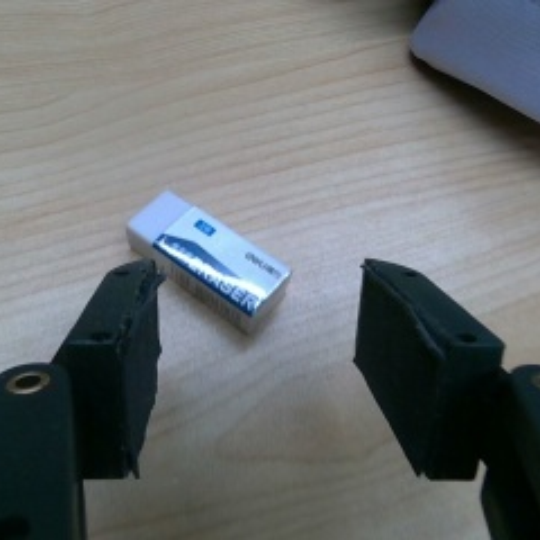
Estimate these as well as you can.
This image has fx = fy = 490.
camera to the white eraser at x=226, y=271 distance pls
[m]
It's 0.124 metres away.
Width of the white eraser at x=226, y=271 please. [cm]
Somewhere near 1.9 centimetres.
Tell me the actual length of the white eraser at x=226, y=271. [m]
I'd guess 0.044 metres.
